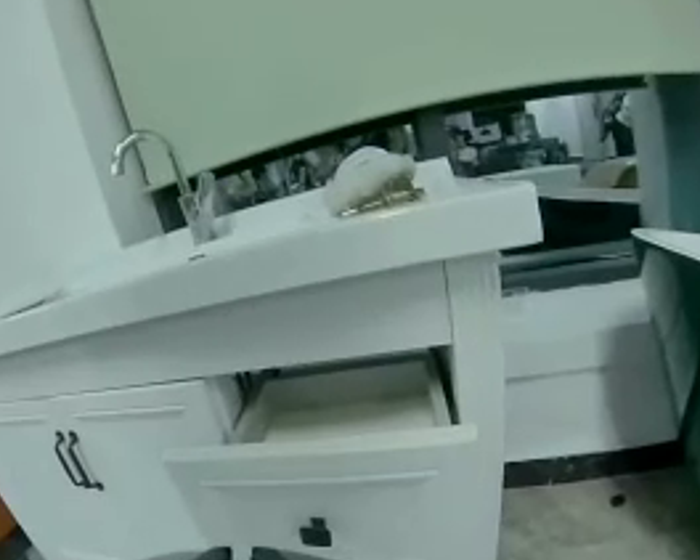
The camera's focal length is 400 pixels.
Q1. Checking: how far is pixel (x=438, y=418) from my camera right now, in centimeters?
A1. Around 43.7 cm

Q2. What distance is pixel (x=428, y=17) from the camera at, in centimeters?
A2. Around 90.9 cm

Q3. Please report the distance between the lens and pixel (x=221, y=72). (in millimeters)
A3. Around 968 mm

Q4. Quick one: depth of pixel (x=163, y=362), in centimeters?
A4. Around 45.2 cm

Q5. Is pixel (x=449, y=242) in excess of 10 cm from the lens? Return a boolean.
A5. True

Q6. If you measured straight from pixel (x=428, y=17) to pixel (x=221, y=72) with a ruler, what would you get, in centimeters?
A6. Around 51.5 cm

